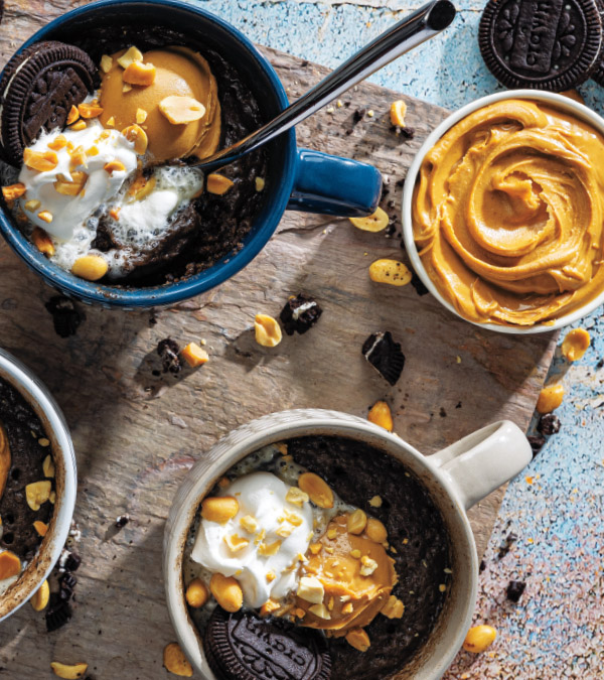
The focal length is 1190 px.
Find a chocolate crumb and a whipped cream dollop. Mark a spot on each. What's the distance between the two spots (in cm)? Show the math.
Chocolate crumb: pixel (64, 315), depth ≈ 45.8 cm
Whipped cream dollop: pixel (262, 539), depth ≈ 44.0 cm
Offset across the image ≈ 11.3 cm
Depth offset = 45.8 - 44.0 = 1.8 cm
Total distance = √(offset across the image² + depth offset²) = √(11.3² + 1.8²) = 11.4 cm
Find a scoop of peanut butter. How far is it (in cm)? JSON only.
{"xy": [149, 99], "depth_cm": 40.5}
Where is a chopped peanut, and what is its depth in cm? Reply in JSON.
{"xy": [181, 109], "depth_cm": 40.4}
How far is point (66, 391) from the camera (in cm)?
46.4
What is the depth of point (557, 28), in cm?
49.9
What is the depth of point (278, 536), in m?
0.440
